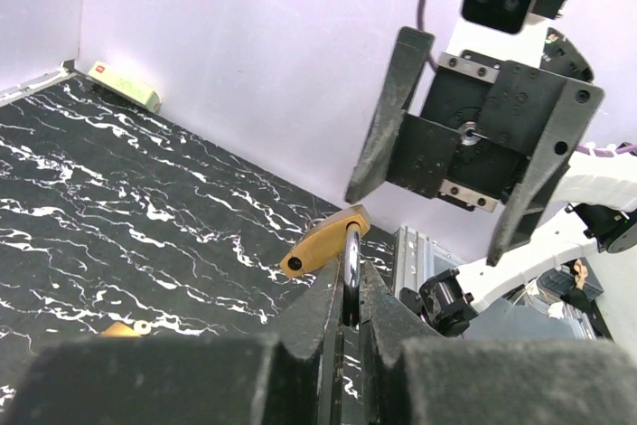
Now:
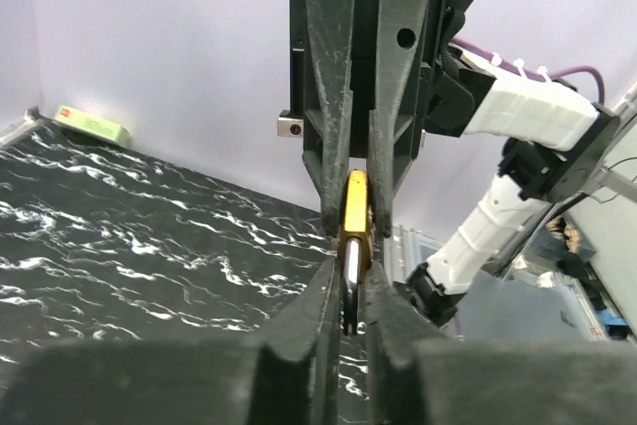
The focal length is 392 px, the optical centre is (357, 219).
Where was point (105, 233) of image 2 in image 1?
[122, 194]
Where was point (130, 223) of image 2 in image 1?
[148, 188]
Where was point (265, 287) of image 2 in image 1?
[274, 272]
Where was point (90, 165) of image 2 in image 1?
[117, 124]
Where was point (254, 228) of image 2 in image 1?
[271, 212]
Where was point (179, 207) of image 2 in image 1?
[199, 180]
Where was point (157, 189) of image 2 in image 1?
[180, 158]
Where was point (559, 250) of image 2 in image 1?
[566, 284]
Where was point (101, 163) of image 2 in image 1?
[128, 124]
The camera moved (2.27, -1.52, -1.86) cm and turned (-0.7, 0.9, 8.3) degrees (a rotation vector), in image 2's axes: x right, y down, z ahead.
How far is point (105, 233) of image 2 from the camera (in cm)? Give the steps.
Match in image 1: (122, 194)
Lens distortion: small
Without the rotation = (122, 194) rotated by (0.7, -0.9, -8.3) degrees = (112, 224)
Parallax in y = 224 - 233 = -9 px, too small to triangulate
Estimated depth ≈ 60.9 cm
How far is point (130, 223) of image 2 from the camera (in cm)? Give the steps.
Match in image 1: (148, 188)
Lens distortion: small
Without the rotation = (148, 188) rotated by (0.7, -0.9, -8.3) degrees = (137, 214)
Parallax in y = 214 - 223 = -9 px, too small to triangulate
Estimated depth ≈ 64.2 cm
